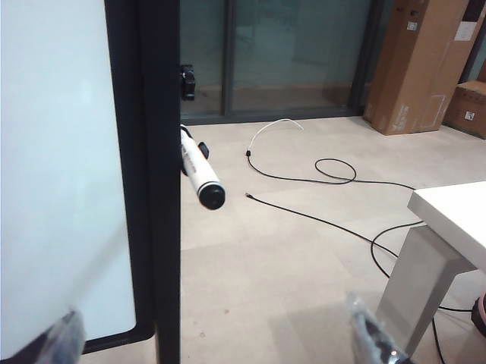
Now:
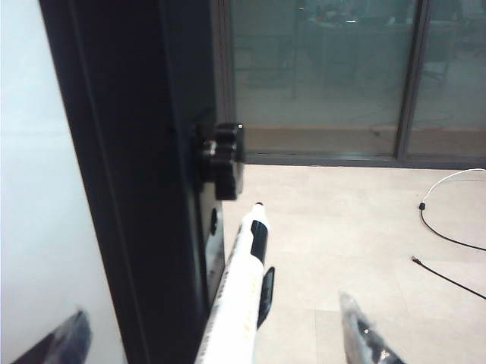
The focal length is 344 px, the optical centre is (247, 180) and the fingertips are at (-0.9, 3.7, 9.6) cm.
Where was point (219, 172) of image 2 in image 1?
[190, 87]
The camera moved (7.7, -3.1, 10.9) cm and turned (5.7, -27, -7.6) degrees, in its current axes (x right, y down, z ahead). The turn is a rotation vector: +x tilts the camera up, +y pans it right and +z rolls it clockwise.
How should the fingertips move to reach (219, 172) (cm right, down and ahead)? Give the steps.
In image 1: (190, 87)
Lens distortion: small
Corrected for the turn = (190, 87) rotated by (-5.7, 27, 7.6) degrees = (366, 125)
Disparity in x = 366 - 219 = 147 px
Pixels from centre = 366 - 247 = 119 px
Depth = (focal length * move right - pixels from centre * move ahead) / disparity = (344 * 7.7 - 119 * 10.9) / 147 = (2648.8 - 1297.1) / 147 = 1351.7 / 147 = 9.2 cm
Right of the camera = (x - centre x) * depth / focal length = (219 - 247) * 9.2 / 344 = -0.7 cm
Down from the camera = (y - centre y) * depth / focal length = (172 - 180) * 9.2 / 344 = -0.2 cm
Offset = (right, down, depth) - fingertips = (-0.7, -0.2, 9.2) - (-0.9, 3.7, 9.6) = (0.2, -3.9, -0.4) cm
If I closed now, would that point be between the fingertips? no
